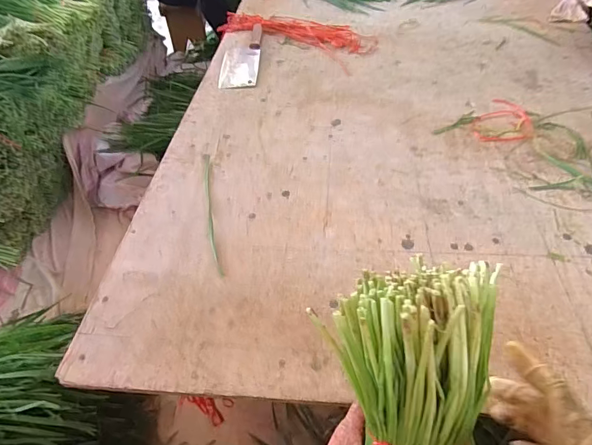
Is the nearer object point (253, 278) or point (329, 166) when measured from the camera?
point (253, 278)

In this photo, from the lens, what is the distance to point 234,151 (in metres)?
0.740

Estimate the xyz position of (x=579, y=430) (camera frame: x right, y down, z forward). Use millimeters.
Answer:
(193, 142, 274)

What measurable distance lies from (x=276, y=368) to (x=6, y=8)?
1.293 m

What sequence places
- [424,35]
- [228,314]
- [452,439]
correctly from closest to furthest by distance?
[452,439] → [228,314] → [424,35]

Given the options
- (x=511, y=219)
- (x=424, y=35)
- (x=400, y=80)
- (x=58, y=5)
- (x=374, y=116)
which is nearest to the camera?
(x=511, y=219)

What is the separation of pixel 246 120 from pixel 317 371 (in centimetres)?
53.1

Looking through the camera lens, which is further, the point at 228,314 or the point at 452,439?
the point at 228,314

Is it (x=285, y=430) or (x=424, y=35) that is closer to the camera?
(x=285, y=430)

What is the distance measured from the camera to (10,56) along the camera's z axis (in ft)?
3.301

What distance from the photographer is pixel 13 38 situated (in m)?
1.014

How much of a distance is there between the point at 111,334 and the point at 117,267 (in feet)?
0.339

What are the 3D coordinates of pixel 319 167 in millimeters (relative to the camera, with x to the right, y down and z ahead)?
(40, -96, 698)

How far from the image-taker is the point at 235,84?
894 millimetres

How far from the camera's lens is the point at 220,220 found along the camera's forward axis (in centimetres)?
62.5

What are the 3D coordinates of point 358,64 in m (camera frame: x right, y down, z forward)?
(0.146, -0.367, 0.931)

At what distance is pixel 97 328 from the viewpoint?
0.506 meters

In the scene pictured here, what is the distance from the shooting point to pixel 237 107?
839 millimetres

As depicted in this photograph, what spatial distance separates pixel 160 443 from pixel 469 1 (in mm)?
1314

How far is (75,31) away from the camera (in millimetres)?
1187

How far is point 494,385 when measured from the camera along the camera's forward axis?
0.354m

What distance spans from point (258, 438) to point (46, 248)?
0.784 meters

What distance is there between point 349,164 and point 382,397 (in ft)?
1.547
